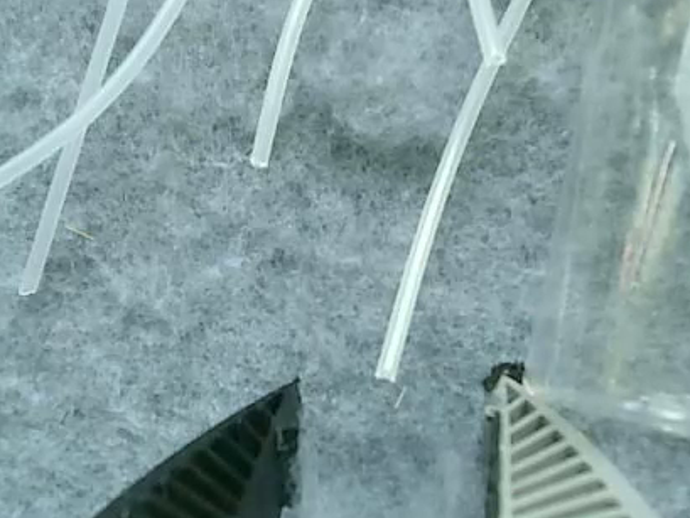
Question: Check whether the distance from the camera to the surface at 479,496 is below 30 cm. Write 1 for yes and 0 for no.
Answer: 1

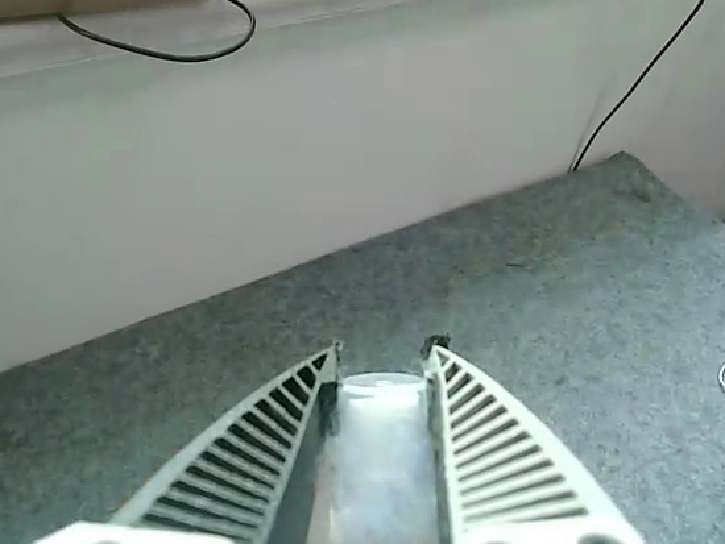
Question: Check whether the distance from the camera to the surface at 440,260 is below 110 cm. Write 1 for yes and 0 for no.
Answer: 1

